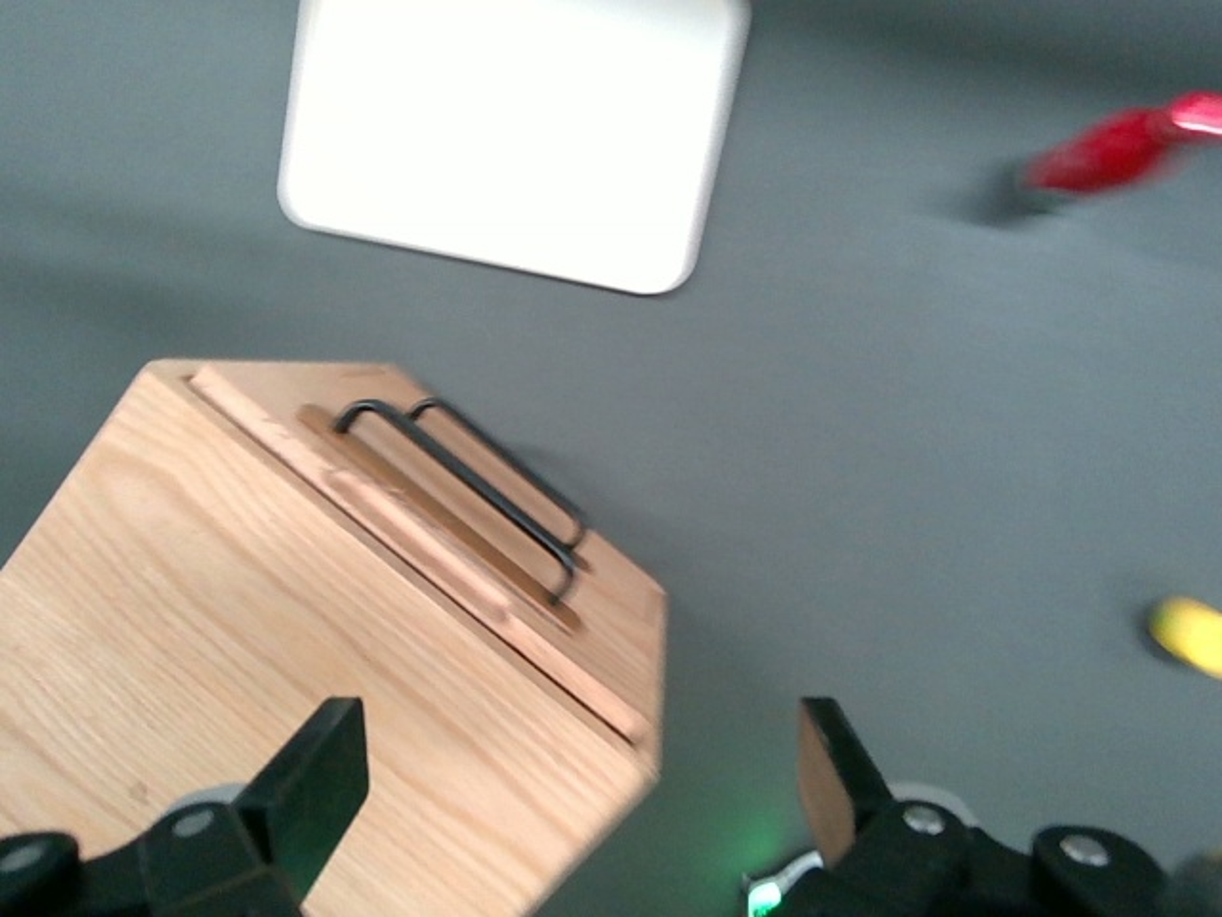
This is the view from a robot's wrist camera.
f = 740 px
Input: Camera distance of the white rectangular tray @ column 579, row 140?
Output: Roughly 666 mm
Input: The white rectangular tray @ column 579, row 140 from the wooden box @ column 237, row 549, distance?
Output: Roughly 482 mm
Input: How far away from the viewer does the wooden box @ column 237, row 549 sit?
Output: Roughly 350 mm
